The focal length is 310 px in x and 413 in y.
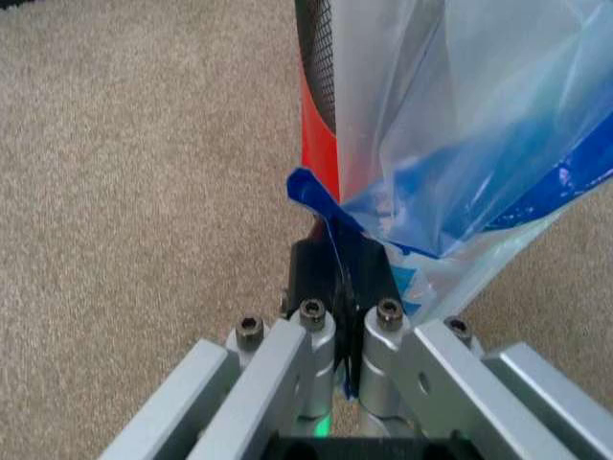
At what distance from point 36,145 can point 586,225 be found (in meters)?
0.626

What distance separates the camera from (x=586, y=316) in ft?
1.041

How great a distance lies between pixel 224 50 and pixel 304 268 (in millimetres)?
356

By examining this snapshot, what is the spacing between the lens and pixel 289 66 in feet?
1.296

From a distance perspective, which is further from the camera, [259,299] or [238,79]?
[238,79]

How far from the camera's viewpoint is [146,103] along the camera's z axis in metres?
0.374

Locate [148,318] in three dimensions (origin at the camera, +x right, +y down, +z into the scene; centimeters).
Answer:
(-15.4, 6.6, 30.3)

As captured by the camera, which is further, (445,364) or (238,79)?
(238,79)

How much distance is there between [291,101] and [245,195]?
108mm

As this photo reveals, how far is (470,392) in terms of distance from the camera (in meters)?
0.063

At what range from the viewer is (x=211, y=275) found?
1.042 feet

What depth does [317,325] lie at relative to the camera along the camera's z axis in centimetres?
9.0

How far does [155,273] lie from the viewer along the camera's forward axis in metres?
0.316

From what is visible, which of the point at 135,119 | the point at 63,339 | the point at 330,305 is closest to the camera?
the point at 330,305

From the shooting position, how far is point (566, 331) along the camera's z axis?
1.025 ft

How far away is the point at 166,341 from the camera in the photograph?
297mm

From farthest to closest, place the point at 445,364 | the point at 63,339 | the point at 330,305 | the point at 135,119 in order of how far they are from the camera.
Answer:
the point at 135,119 → the point at 63,339 → the point at 330,305 → the point at 445,364

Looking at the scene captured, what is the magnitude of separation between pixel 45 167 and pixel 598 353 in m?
0.602

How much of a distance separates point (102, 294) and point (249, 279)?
146 millimetres

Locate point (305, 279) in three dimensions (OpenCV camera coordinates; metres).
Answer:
(0.000, 0.013, 0.107)

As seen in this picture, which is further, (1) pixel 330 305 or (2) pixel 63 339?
(2) pixel 63 339

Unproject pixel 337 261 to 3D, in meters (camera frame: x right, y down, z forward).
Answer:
(0.012, 0.009, 0.114)

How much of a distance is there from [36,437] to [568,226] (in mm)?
554
